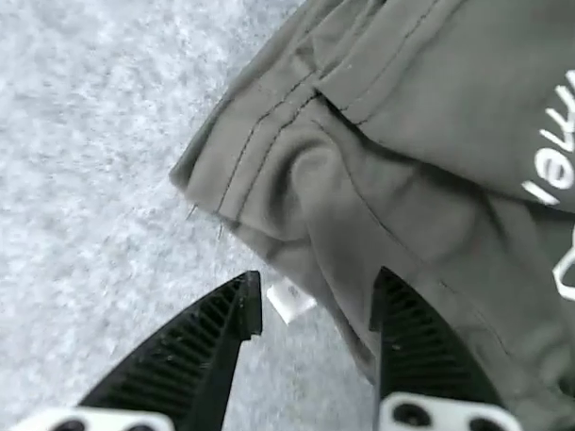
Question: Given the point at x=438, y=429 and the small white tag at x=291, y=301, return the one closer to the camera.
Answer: The point at x=438, y=429, by the look of it.

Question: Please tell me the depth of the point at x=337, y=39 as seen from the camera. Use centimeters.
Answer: About 13cm.

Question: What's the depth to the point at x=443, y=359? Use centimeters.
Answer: About 9cm from the camera.

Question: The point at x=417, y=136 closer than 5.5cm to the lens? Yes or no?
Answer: No.

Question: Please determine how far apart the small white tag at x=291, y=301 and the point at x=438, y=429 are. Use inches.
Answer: Roughly 4in.

